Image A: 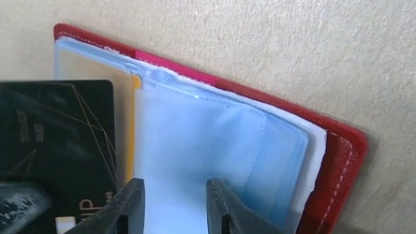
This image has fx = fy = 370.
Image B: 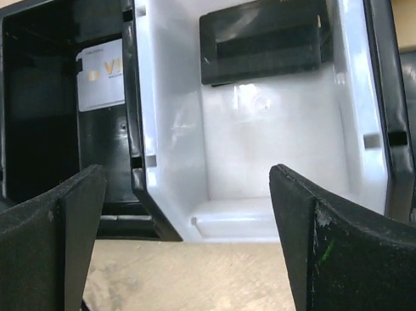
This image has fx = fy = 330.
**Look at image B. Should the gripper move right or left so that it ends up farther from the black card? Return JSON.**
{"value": "left"}

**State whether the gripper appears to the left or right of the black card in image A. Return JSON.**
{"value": "right"}

